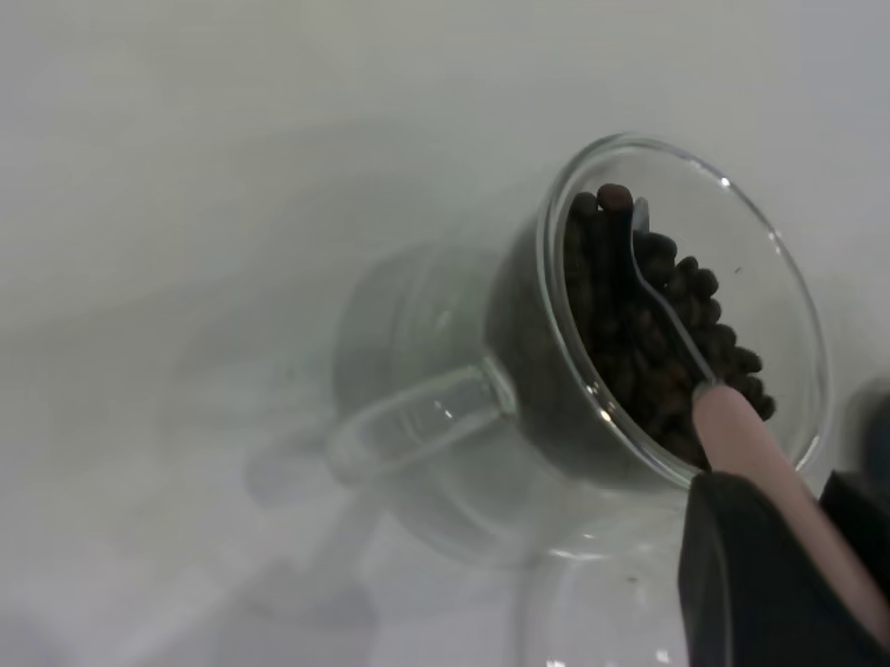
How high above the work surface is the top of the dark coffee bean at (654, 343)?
Approx. 2.8 inches.
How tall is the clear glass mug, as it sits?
Approx. 3.1 inches.
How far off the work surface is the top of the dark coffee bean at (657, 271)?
Approx. 2.7 inches.
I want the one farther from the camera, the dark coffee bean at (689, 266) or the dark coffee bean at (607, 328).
The dark coffee bean at (689, 266).
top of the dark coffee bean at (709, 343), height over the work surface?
Approx. 2.8 inches.
